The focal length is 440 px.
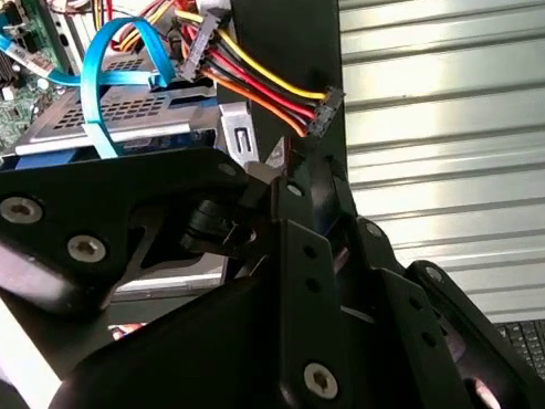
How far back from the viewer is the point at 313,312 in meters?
0.078

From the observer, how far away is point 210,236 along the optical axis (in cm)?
11.1

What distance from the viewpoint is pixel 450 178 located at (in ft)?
1.318

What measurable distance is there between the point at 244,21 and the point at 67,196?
0.321 feet

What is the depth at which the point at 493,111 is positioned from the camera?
1.184ft

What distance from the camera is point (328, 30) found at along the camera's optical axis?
0.151 metres

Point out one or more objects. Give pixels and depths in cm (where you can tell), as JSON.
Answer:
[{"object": "ribbed silver metal table", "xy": [448, 100], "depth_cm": 35.5}, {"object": "flat light-blue data cable", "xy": [91, 82]}, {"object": "open black steel computer case", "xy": [282, 23], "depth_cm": 15.0}]

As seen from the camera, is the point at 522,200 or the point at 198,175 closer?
the point at 198,175

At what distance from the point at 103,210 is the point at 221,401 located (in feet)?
0.132

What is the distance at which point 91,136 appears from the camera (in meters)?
0.184

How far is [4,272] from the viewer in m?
0.067

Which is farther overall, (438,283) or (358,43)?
(358,43)

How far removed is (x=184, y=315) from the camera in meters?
0.075

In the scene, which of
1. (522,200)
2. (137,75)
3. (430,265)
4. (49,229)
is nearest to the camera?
(49,229)

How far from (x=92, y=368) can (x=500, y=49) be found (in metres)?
0.363

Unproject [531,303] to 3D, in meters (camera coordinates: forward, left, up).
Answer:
(0.500, -0.296, -0.113)

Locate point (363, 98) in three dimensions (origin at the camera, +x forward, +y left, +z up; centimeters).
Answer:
(35.6, -7.4, 8.6)
